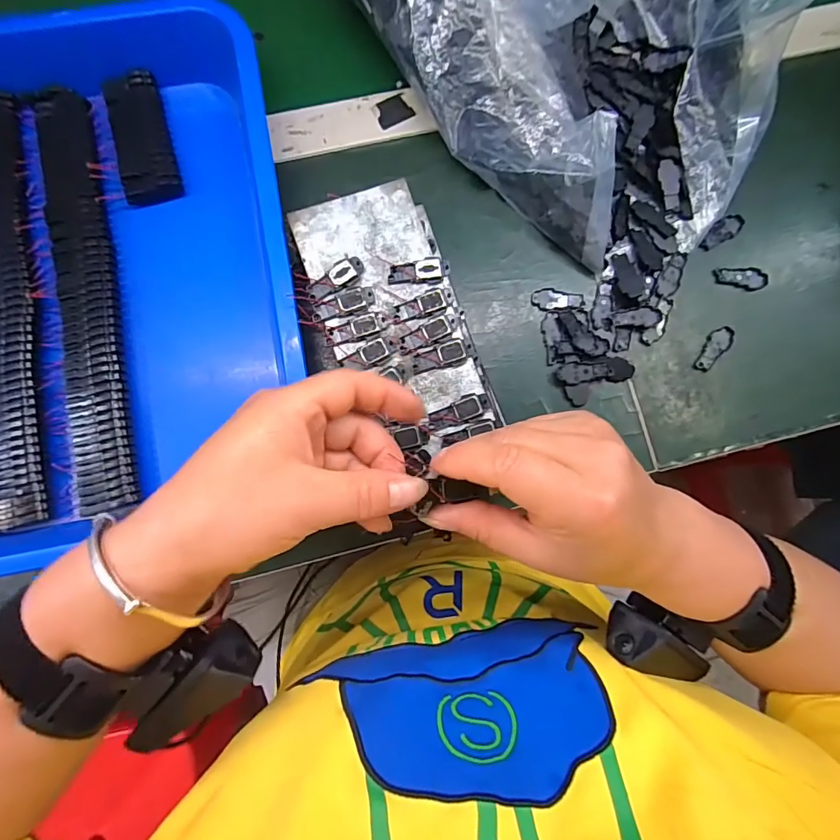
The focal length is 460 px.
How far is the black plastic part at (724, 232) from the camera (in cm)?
35.4
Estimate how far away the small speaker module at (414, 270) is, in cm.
28.9
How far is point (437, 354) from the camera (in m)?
0.280
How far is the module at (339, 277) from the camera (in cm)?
28.7
